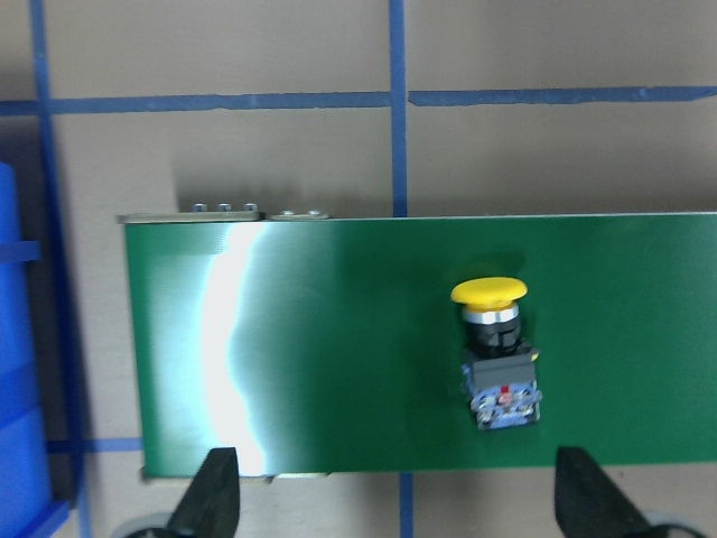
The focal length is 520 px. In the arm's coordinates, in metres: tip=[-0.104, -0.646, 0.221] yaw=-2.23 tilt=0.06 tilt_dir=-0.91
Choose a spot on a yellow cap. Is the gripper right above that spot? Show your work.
Yellow cap: pixel (489, 294)
Going straight down, the gripper lands at: (381, 357)
Offset right in the picture ≈ 0.059 m
Offset up in the picture ≈ 0.037 m
Picture right, in the arm's axes = (cos(yaw), sin(yaw)) = (cos(-2.23), sin(-2.23)) = (-0.612, -0.790)
Picture up, in the arm's axes = (-sin(yaw), cos(yaw)) = (0.790, -0.612)
Move = offset right × picture right + offset up × picture up = 0.059 × (-0.612, -0.790) + 0.037 × (0.790, -0.612) = (-0.007, -0.069) m
New position = tip + move = (-0.104, -0.646) + (-0.007, -0.069) = (-0.111, -0.715) m
Length of the move = √((-0.007)² + (-0.069)²) = 0.069 m
Lined up (within 0.02 m)? 0.069 ≥ 0.02, so no
